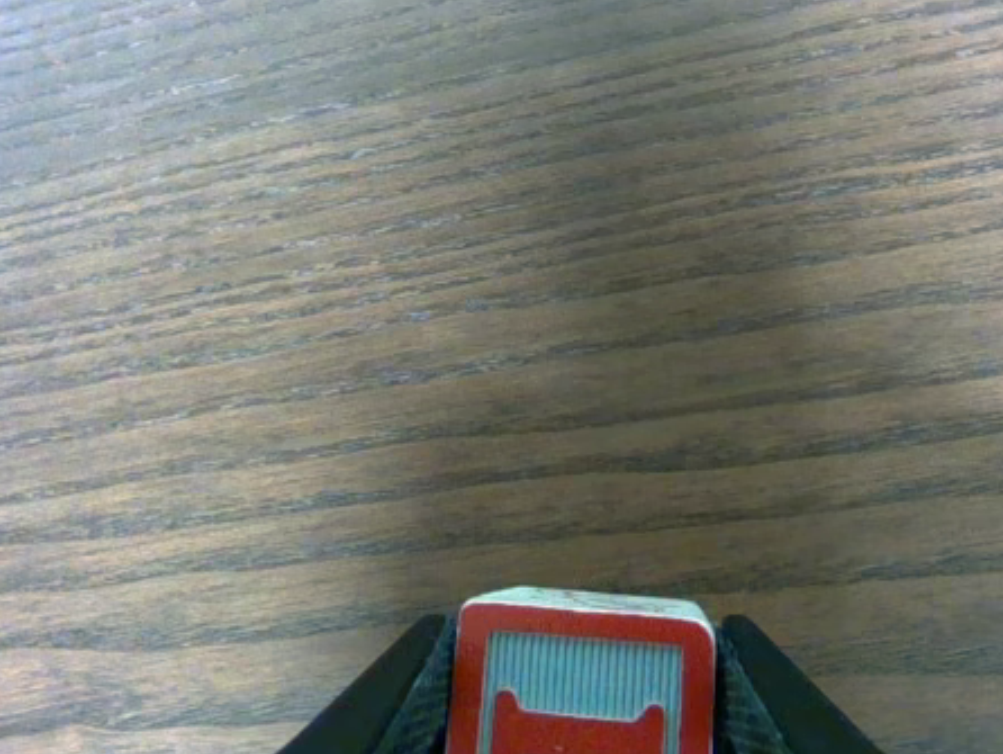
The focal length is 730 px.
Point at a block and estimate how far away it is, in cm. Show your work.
Location: (581, 707)
Opposite edges: (453, 693), (714, 693)
Span in the image = 714 - 453 = 261 px
True span ≈ 3.0 cm
Distance = focal length × true span / span in the image = 730 × 3.0 / 261 = 8.4 cm
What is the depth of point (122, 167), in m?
0.14
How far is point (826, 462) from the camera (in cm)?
11.5
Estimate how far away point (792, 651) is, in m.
0.11
